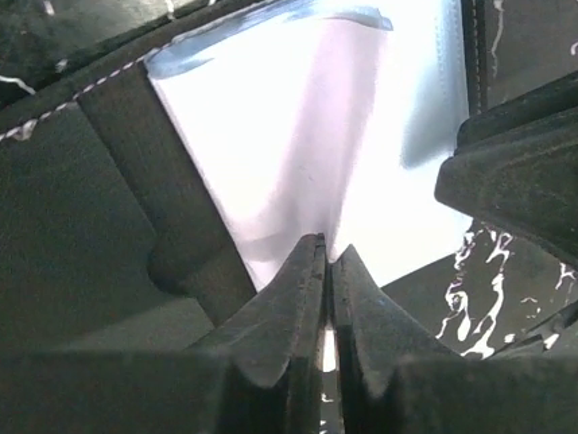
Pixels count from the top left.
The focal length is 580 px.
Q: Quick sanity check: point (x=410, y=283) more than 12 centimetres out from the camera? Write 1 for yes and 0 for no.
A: 1
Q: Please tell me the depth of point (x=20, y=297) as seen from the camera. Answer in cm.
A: It's 13.9 centimetres away.
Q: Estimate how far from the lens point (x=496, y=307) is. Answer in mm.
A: That's 257 millimetres.
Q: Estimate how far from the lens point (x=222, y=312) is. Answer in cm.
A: About 17.1 centimetres from the camera.
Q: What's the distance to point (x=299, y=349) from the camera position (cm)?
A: Point (x=299, y=349) sits about 8.3 centimetres away.
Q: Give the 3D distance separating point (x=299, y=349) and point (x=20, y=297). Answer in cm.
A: Estimated: 8.4 centimetres.
